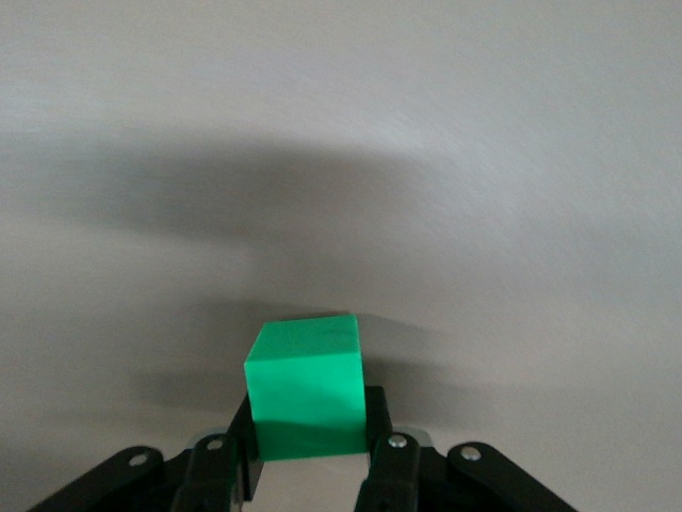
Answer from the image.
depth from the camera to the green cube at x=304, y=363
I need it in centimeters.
12.7
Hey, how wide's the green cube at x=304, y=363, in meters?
0.036
